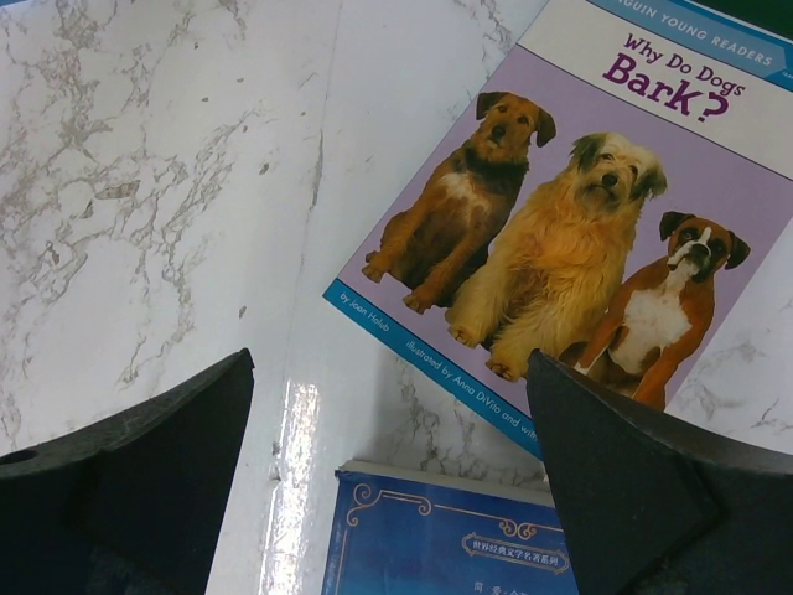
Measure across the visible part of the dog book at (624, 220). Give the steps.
Real span ≈ 15.4 cm
Opposite edges: (470, 105), (735, 303)
Span in pixels = √((735 - 470)² + (303 - 105)²) = 331 px
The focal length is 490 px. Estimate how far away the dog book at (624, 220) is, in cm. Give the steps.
Distance = focal length · real span / span in pixels = 490 · 15.4 / 331 = 22.8 cm
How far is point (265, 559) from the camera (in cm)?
22.0
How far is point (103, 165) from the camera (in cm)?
27.6
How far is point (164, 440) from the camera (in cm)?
9.3
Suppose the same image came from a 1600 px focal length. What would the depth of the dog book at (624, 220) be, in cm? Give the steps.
Distance = focal length · real span / span in pixels = 1600 · 15.4 / 331 = 74.4 cm
